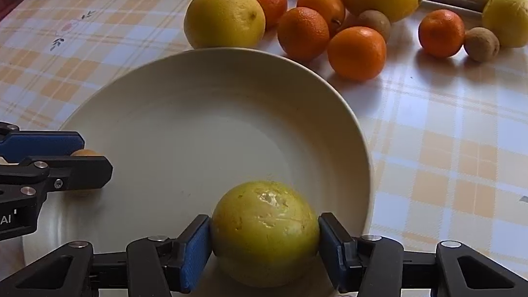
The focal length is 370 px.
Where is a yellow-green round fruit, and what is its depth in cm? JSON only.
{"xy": [265, 234], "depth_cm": 11.8}
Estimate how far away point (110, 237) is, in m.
0.188
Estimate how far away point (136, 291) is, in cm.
6.9
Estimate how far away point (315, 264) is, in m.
0.138
